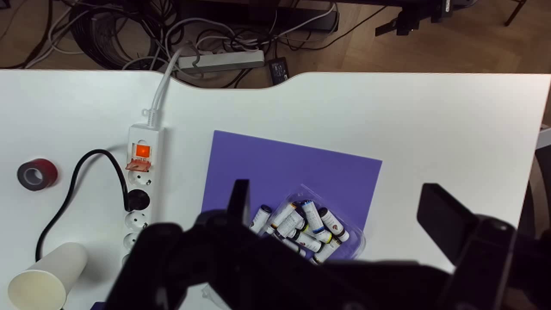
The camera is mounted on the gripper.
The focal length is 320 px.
I need the actual distance from point column 377, row 20 to the bottles located at column 312, row 215, not the on-screen one.
1.004 m

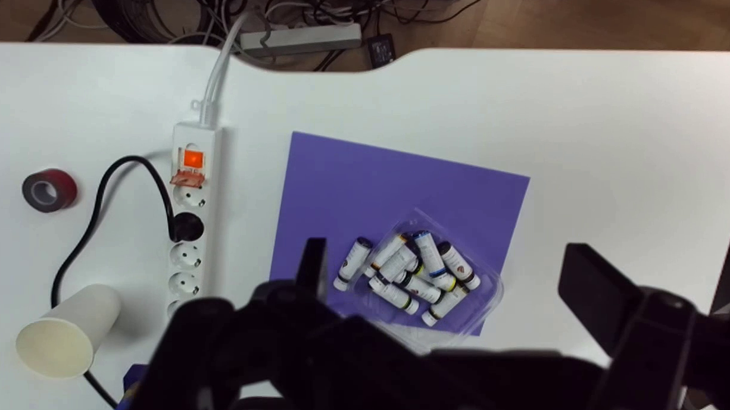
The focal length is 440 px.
I need the actual distance from the blue-banded bottle located at column 429, row 253 to the white desktop located at column 612, row 127, not the on-screen one.
0.295 m

